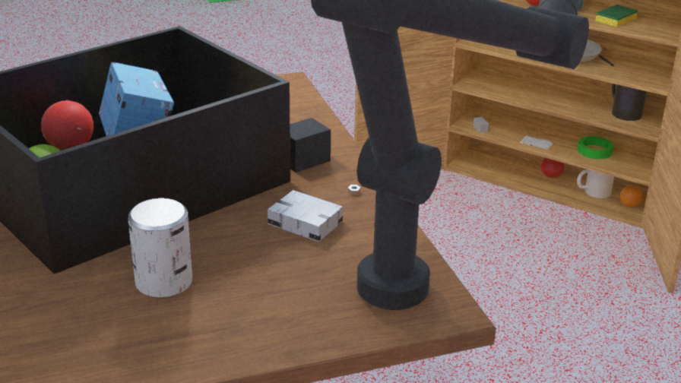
* **3D dist the box at (133, 99) to the can at (160, 248) (feet):** 0.8
* **the spot at (159, 204) distance to camera (feet):** 4.0
* **depth reading for the can at (160, 248) (feet):** 3.9
* **the box at (133, 99) depth value (feet):** 4.3
* **depth at the spot at (595, 23) (feet):** 8.4
* **camera depth of the spot at (506, 6) (feet):** 3.8
* **the spot at (18, 251) distance to camera (feet):** 4.3
